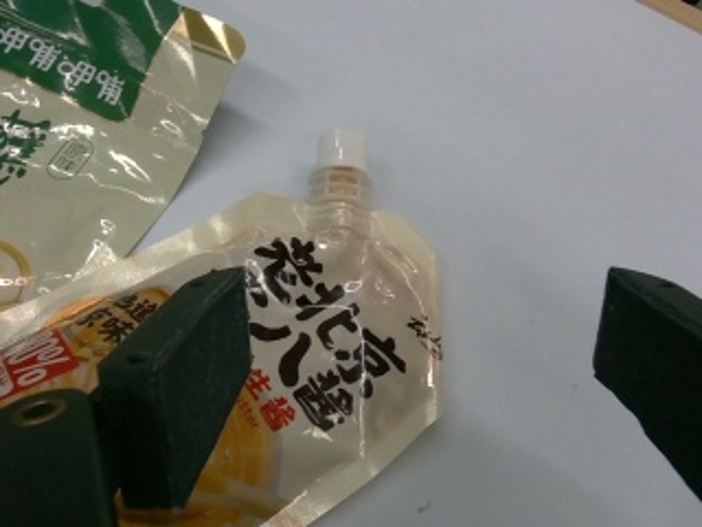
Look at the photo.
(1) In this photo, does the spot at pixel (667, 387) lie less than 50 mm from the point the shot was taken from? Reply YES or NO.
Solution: NO
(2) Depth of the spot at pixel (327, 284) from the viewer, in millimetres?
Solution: Somewhere near 154 mm.
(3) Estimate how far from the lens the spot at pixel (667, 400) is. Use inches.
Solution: Roughly 2.9 in.
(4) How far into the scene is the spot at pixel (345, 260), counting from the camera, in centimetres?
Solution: Depth: 15.8 cm.
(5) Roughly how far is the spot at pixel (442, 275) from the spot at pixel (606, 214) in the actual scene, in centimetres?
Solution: Estimated: 8.4 cm.
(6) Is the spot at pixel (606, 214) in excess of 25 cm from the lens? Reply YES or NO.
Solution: NO
